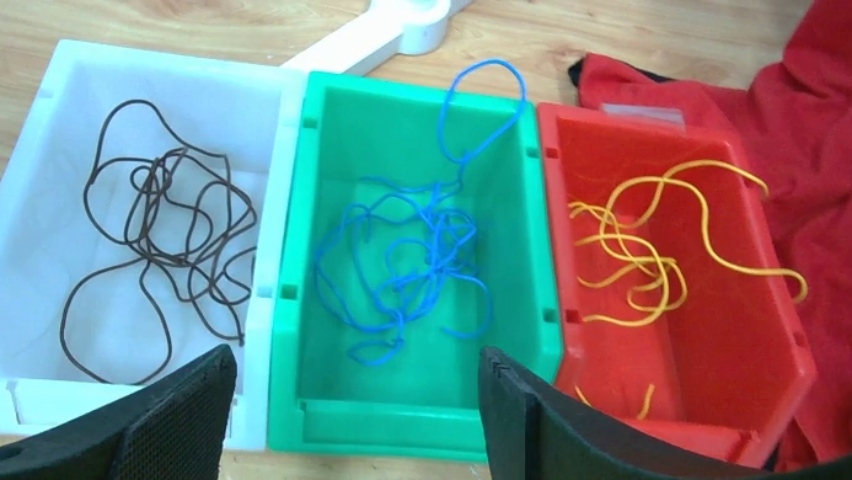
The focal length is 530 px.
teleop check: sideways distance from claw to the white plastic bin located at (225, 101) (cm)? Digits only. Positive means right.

-7.4

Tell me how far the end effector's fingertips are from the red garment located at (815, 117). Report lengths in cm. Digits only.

38.4

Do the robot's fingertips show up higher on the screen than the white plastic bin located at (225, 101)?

no

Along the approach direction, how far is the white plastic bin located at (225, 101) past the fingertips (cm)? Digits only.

17.0

